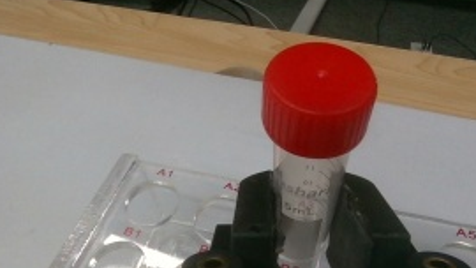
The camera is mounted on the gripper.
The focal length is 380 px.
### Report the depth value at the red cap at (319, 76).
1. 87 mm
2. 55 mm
2.

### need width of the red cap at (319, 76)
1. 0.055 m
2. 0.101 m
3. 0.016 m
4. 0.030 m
3.

